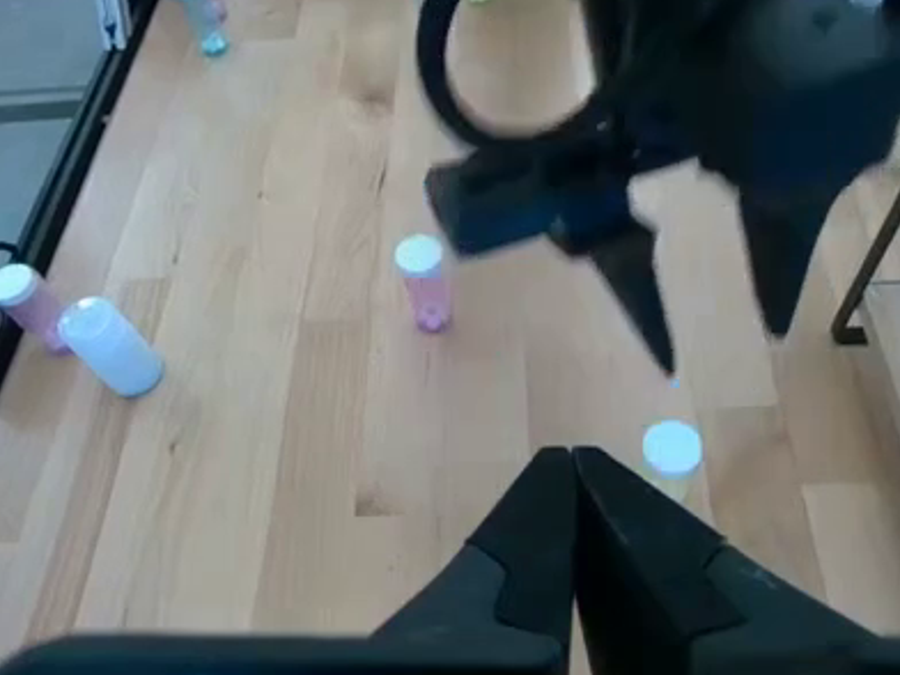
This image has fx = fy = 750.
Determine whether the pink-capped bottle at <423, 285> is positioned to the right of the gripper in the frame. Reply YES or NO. NO.
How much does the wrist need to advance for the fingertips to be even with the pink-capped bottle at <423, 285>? 31.1cm from the fingertips.
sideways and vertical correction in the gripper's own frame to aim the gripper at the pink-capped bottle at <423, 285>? You'd move 5.0cm left and 5.4cm down.
